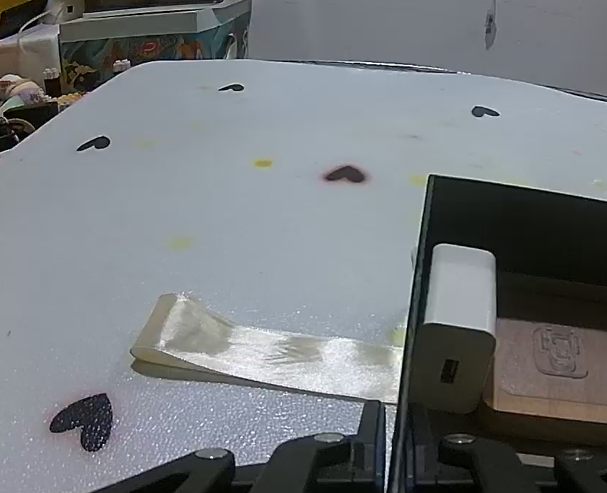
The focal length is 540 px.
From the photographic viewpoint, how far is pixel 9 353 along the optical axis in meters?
0.227

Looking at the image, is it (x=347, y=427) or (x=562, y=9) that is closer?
(x=347, y=427)

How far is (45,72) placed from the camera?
97.1 cm

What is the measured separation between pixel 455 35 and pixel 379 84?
2.295 feet

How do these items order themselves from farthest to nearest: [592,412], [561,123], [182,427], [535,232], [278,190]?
1. [561,123]
2. [278,190]
3. [535,232]
4. [182,427]
5. [592,412]

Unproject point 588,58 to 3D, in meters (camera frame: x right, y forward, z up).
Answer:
(0.630, 1.055, 0.446)

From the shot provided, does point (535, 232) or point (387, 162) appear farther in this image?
point (387, 162)

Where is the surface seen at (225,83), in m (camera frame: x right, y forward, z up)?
(-0.085, 0.546, 0.171)

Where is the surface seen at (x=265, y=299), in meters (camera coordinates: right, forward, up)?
(-0.018, 0.260, -0.025)

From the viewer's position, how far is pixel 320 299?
259 millimetres

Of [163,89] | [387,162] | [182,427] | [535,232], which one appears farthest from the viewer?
[163,89]

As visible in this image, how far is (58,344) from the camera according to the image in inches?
9.20

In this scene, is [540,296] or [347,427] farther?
[540,296]

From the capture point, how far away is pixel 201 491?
0.080 metres

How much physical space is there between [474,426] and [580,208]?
102mm

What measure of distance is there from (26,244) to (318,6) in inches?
40.28

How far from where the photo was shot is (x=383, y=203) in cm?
33.4

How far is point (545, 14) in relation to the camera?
1.034m

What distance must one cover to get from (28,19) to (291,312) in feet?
3.906

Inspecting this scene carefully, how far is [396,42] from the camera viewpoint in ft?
3.786

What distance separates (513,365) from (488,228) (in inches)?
2.36

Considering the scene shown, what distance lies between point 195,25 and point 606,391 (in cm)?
94.2

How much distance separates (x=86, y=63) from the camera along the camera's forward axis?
0.990m
